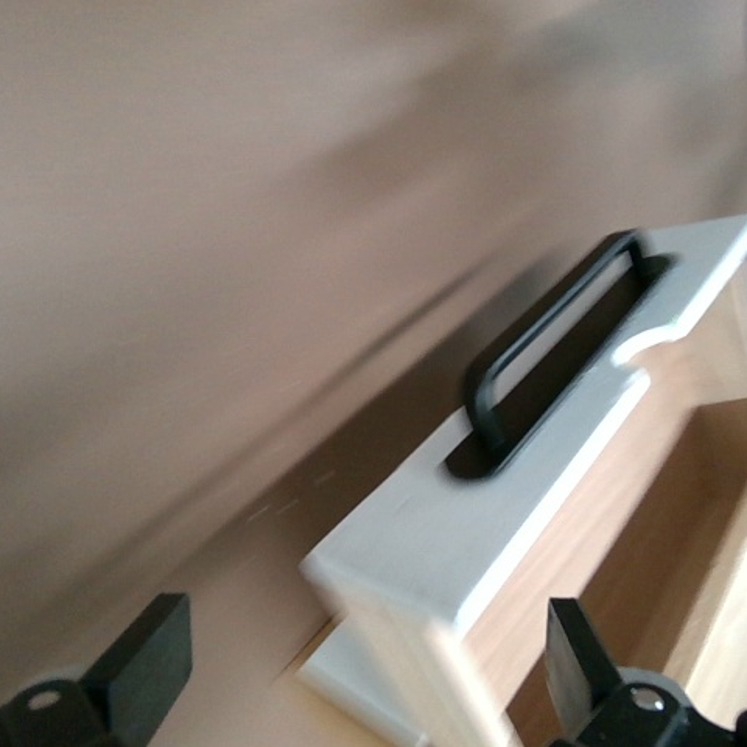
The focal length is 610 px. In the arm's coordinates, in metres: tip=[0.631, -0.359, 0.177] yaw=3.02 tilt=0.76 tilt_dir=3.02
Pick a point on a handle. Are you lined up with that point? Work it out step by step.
Handle: at (564, 296)
Going straight down, the gripper lands at: (137, 487)
Offset right in the image ≈ 0.145 m
Offset up in the image ≈ 0.089 m
Image right, in the arm's axes = (cos(yaw), sin(yaw)) = (cos(3.02), sin(3.02)) = (-0.993, 0.121)
Image up, in the arm's axes = (-sin(yaw), cos(yaw)) = (-0.121, -0.993)
Move = offset right × image right + offset up × image up = 0.145 × (-0.993, 0.121) + 0.089 × (-0.121, -0.993) = (-0.155, -0.071) m
Target = tip + move = (0.631, -0.359) + (-0.155, -0.071) = (0.476, -0.430) m
Distance to move = √((-0.155)² + (-0.071)²) = 0.170 m
Lined up (within 0.02 m)? 0.170 ≥ 0.02, so no
